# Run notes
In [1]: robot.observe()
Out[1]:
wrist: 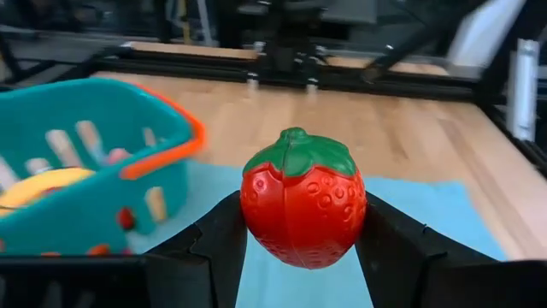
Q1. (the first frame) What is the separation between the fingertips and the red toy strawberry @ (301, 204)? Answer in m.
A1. roughly 0.032 metres

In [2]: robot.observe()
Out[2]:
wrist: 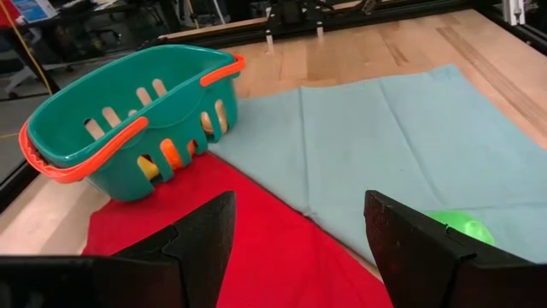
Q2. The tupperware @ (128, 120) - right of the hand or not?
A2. No

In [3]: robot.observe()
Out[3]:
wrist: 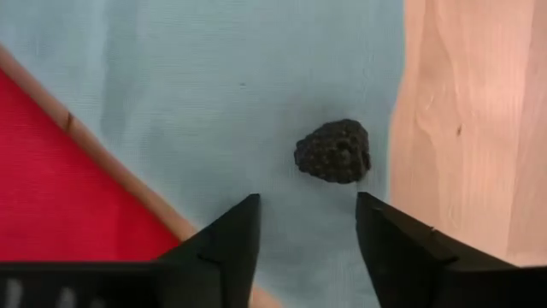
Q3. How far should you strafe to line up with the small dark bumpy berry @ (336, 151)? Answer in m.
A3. Close to 0.010 metres to the right.

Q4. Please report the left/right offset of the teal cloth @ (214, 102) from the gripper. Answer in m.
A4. 0.033 metres to the left, roughly.

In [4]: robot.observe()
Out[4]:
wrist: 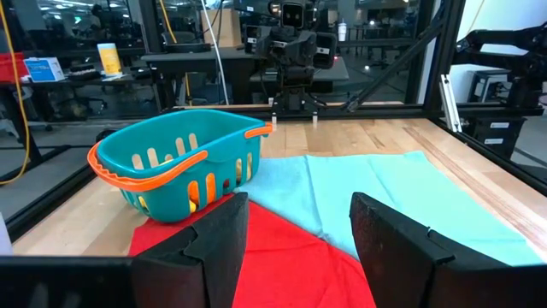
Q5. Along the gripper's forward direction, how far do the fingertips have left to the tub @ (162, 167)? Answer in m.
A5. 0.184 metres forward.

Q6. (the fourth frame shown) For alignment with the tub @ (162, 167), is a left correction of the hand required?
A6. Yes

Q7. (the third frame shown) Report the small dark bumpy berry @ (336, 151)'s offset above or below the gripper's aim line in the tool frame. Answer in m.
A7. Estimate: 0.026 metres up.

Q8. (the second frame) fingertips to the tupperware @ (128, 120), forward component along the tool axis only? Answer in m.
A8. Something like 0.143 metres.

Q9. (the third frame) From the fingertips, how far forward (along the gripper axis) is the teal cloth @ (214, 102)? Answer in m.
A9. The teal cloth @ (214, 102): 0.007 metres.

